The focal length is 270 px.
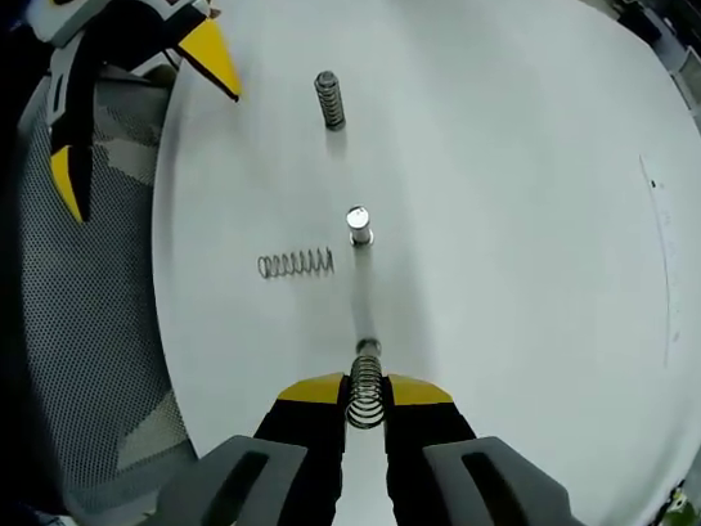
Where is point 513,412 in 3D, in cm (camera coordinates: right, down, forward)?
(13.2, 12.3, 16.9)

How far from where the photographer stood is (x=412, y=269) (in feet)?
0.610

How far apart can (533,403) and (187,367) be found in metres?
0.294

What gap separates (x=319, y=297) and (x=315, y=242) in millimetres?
39

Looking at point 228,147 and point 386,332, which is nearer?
point 386,332

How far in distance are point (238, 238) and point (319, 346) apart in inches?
3.99

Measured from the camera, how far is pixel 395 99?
0.656 ft

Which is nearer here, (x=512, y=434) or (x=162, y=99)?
(x=512, y=434)

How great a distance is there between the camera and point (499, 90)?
0.640 feet

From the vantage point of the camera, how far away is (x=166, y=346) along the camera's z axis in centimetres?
19.4

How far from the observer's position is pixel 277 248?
0.637 feet

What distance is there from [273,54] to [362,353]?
0.969 feet

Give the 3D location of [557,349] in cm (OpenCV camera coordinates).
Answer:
(17.2, 7.3, 17.1)

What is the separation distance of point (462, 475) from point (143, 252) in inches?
11.64

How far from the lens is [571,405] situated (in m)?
0.163

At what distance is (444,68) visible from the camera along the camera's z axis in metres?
0.201

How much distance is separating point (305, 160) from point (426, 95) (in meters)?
0.120

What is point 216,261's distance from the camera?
197 millimetres

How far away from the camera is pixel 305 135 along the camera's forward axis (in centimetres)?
20.2

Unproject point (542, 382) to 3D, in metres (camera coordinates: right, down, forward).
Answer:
(0.158, 0.101, 0.169)

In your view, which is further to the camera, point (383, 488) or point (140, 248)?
point (140, 248)
